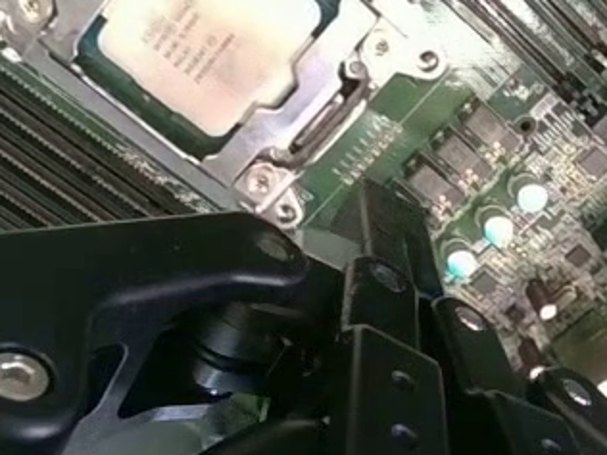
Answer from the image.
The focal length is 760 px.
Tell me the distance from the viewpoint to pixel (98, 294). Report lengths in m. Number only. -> 0.087
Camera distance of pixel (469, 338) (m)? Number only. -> 0.118
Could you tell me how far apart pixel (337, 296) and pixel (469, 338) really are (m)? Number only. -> 0.022
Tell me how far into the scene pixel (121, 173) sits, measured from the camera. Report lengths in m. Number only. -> 0.209
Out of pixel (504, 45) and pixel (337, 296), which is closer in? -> pixel (337, 296)
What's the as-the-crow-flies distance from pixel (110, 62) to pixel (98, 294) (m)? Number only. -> 0.119
